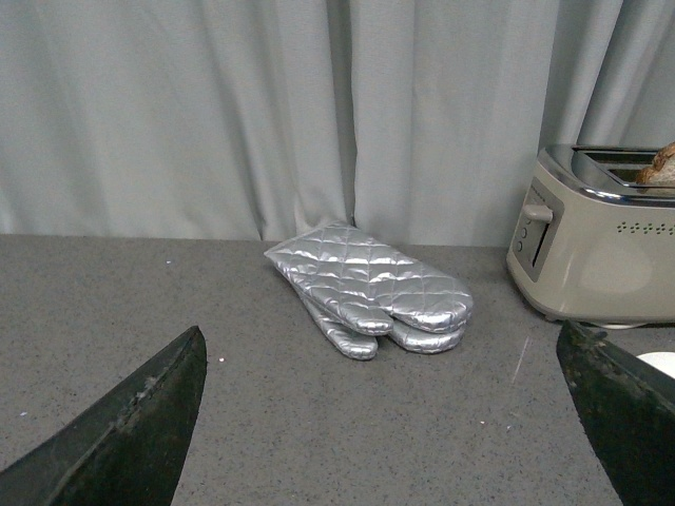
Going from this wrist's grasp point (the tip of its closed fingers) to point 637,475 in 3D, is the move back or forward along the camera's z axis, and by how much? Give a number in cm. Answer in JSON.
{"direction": "back", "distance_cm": 2.6}

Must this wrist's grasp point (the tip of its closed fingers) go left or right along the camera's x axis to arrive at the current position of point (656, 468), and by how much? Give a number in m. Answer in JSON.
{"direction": "right", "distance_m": 0.045}

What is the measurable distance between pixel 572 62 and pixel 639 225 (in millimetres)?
248

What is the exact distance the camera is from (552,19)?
1.645ft

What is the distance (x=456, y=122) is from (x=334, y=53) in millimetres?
193

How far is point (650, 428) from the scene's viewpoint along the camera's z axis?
7.2cm

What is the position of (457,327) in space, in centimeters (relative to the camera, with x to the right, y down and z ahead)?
(13.7, 7.8, 48.2)

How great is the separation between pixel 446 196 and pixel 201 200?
0.381 m

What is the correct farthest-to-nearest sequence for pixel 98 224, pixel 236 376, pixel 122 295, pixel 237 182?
pixel 98 224
pixel 237 182
pixel 122 295
pixel 236 376

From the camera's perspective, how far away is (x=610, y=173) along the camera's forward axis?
1.559 ft

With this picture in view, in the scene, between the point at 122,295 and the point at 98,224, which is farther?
the point at 98,224

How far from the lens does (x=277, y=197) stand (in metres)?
0.665

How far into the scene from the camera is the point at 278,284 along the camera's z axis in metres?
0.595

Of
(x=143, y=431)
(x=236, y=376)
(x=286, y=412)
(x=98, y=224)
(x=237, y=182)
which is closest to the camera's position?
(x=143, y=431)

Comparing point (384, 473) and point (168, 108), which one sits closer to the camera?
point (384, 473)

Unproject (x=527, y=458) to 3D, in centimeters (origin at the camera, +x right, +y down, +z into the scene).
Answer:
(17.3, 18.0, 37.9)

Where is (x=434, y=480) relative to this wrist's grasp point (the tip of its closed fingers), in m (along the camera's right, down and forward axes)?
(0.073, 0.171, 0.257)

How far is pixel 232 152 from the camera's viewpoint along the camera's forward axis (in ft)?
1.992

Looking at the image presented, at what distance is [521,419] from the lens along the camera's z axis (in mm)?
414

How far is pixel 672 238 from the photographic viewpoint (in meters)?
0.439

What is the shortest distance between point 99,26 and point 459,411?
620mm

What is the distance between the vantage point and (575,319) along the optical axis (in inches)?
20.54

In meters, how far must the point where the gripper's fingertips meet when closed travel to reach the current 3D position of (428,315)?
0.390

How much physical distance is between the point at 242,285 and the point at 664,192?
0.508m

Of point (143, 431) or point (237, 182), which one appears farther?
point (237, 182)

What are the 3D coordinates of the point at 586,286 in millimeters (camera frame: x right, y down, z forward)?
(292, 31, 489)

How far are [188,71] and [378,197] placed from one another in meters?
0.310
